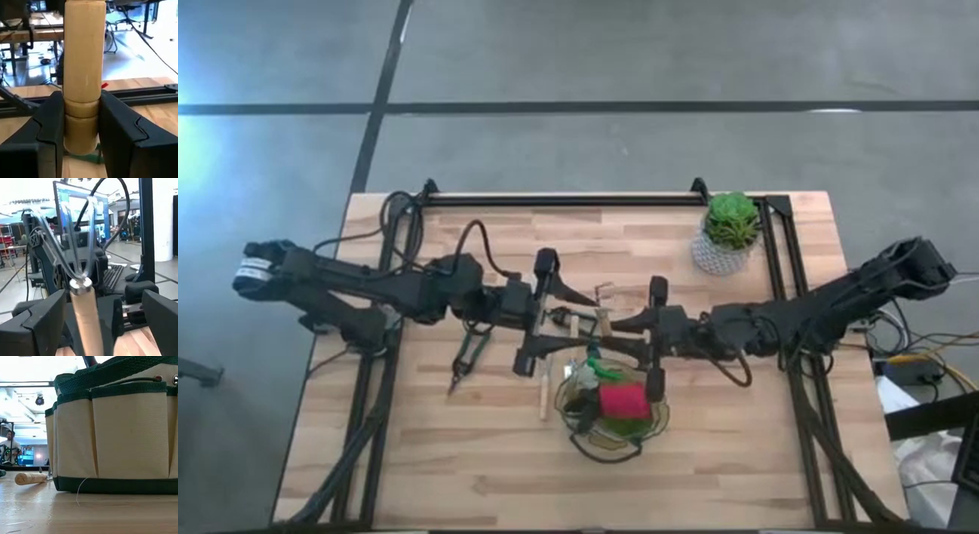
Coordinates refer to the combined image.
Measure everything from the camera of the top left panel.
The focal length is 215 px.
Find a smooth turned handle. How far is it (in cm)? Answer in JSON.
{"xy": [85, 47], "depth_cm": 8.4}
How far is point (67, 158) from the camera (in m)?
0.465
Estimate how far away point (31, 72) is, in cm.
266.0
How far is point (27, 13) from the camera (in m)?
0.160
